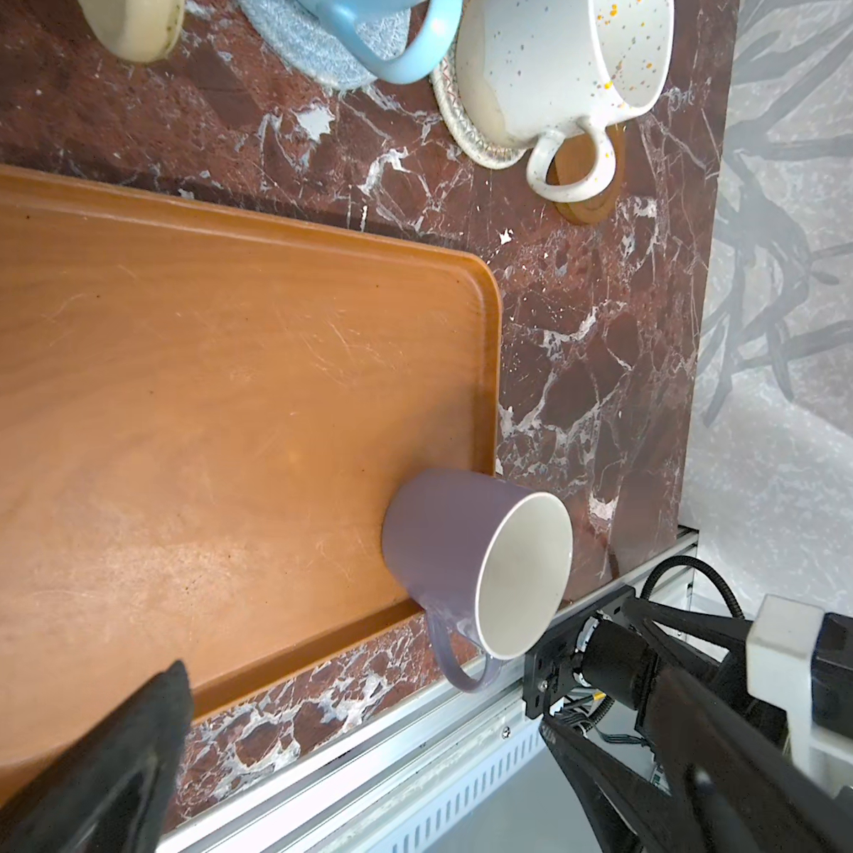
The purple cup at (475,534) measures 10.0 cm across.
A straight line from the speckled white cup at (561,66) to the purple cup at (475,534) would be 22.4 cm long.
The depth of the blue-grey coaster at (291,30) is 22.4 cm.
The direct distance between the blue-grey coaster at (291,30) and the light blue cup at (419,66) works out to 8.9 cm.
